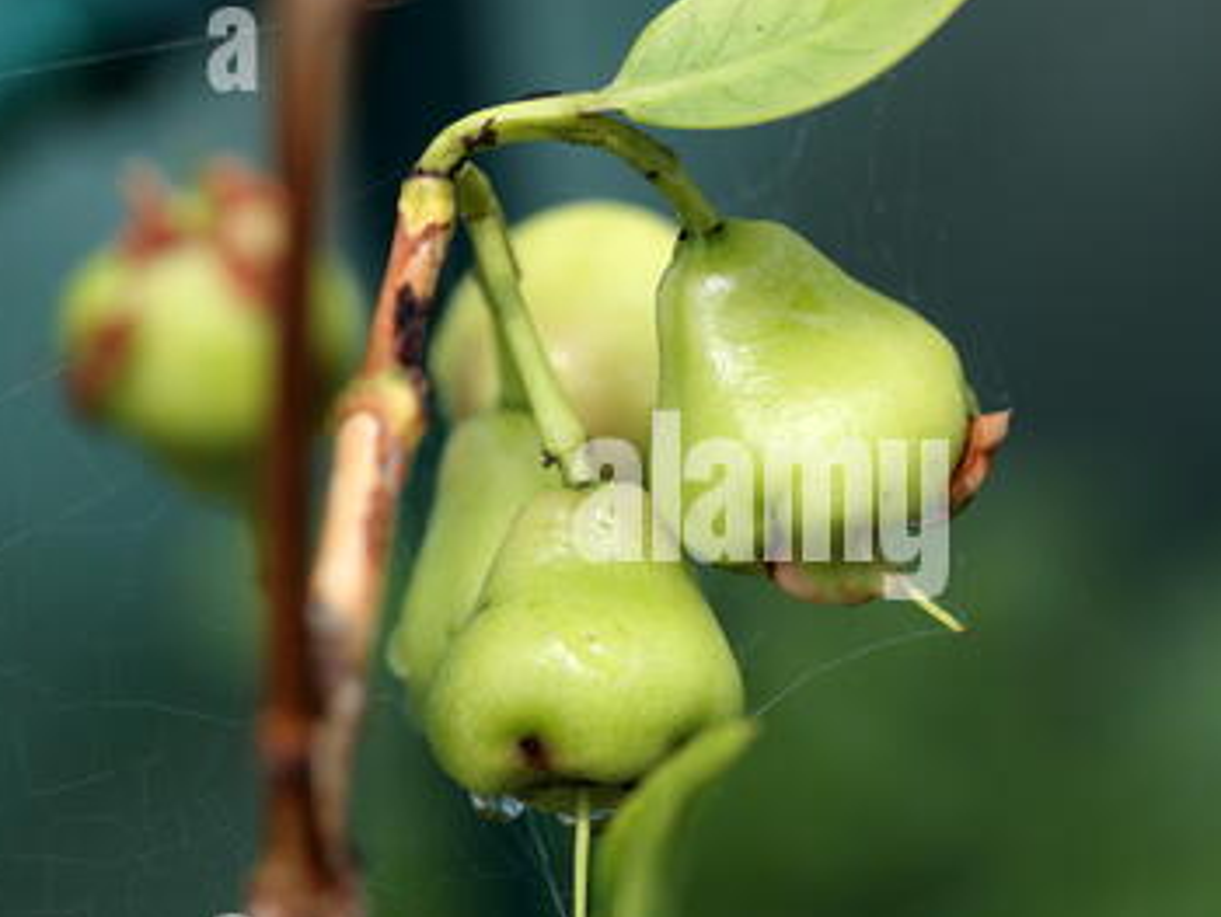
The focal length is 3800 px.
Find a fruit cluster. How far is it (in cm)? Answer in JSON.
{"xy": [629, 608], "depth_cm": 43.5}
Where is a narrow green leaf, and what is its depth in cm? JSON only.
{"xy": [650, 883], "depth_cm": 40.6}
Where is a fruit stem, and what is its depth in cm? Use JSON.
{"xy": [521, 326], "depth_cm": 44.2}
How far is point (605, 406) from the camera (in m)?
0.488
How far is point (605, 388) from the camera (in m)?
0.491
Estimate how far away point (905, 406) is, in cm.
43.2
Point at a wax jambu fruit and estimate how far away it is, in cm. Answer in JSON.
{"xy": [811, 402], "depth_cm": 42.9}
